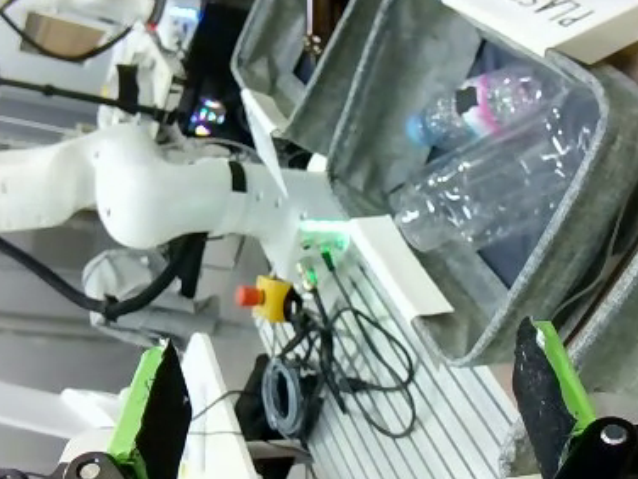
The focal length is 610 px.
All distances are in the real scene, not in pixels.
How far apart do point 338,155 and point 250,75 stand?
291 mm

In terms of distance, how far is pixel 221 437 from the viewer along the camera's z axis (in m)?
1.077

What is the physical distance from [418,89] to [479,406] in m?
0.371

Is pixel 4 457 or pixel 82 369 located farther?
pixel 82 369

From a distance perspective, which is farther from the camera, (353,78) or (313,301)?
(313,301)

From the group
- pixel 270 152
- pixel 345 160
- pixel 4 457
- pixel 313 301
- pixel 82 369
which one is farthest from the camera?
pixel 82 369

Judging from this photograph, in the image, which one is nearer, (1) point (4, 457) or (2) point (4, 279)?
(1) point (4, 457)

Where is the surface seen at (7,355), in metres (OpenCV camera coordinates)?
(-1.776, 0.681, 3.210)

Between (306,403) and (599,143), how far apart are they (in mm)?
769

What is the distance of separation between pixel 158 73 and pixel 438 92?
1488mm

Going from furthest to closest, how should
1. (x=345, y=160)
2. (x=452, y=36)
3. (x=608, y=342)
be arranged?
(x=345, y=160)
(x=452, y=36)
(x=608, y=342)

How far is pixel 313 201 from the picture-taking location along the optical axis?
3.004 ft

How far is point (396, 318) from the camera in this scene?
84.2cm

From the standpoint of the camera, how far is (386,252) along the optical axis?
20.73 inches

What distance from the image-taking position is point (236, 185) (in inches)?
35.67

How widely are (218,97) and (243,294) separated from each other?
133.0 cm

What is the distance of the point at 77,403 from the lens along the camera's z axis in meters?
1.530

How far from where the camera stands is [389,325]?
856mm

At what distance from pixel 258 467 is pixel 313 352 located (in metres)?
0.573

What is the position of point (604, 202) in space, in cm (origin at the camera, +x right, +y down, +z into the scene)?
(17.7, -2.1, 35.6)

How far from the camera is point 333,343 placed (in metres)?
0.968

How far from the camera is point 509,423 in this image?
649 millimetres

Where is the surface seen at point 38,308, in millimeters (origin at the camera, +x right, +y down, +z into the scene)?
(-1740, 441, 3576)
